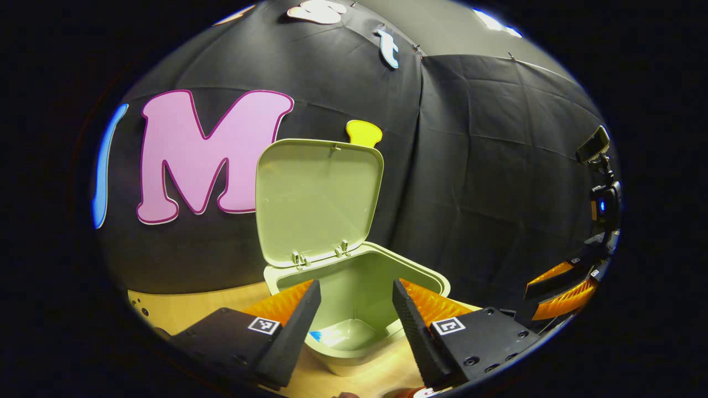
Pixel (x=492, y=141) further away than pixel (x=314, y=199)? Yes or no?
yes
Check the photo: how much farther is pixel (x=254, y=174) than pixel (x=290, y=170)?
around 4.9 in
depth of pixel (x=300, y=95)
around 13.1 in
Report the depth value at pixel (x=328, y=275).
around 11.6 in
